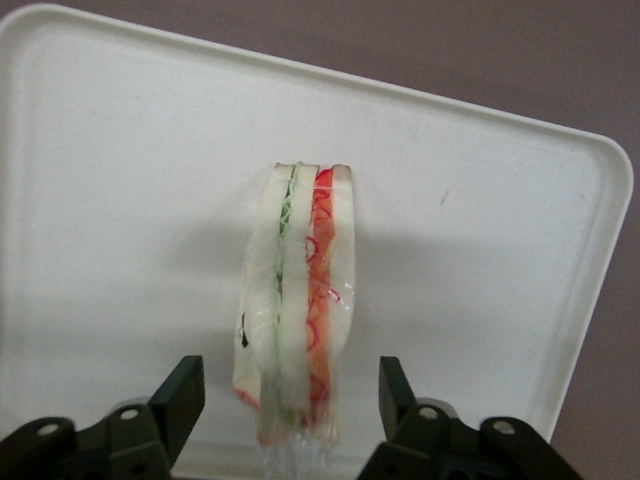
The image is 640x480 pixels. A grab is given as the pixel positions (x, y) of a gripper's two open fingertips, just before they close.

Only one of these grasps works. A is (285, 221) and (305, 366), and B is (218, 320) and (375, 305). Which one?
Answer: B

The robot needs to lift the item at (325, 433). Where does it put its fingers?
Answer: [[217, 287], [369, 306]]

